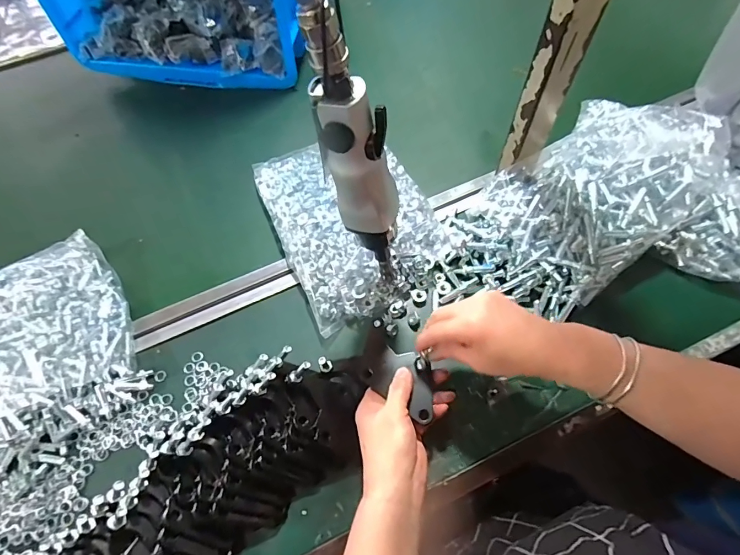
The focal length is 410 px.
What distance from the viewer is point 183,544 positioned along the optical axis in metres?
0.364

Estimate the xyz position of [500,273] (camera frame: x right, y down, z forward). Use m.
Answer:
(0.156, -0.005, 0.486)

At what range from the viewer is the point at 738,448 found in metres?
0.325

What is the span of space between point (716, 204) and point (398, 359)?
0.412 meters

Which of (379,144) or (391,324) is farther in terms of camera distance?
(391,324)

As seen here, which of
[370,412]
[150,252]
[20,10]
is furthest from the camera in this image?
[20,10]

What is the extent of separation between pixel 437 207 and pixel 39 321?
1.627ft

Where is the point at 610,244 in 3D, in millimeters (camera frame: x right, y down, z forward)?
(269, -37, 453)

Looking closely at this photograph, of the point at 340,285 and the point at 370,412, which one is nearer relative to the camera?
the point at 370,412

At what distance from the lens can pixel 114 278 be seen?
51.9 cm

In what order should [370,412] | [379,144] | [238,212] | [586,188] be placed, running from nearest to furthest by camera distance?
1. [379,144]
2. [370,412]
3. [586,188]
4. [238,212]

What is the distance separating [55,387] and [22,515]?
0.121m

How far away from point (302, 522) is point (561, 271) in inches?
15.05

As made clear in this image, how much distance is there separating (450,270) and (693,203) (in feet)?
0.996

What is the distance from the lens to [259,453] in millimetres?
386

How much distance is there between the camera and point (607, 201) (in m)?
0.460

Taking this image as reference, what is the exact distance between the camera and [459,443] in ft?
1.378

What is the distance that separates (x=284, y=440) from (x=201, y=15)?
64.8cm

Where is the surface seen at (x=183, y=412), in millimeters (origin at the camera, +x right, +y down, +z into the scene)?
(-202, 147, 441)

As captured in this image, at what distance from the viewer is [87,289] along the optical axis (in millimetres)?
499

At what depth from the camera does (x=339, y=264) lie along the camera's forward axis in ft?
1.549

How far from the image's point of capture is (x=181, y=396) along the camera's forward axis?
0.450 metres

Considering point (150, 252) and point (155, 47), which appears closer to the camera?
point (150, 252)
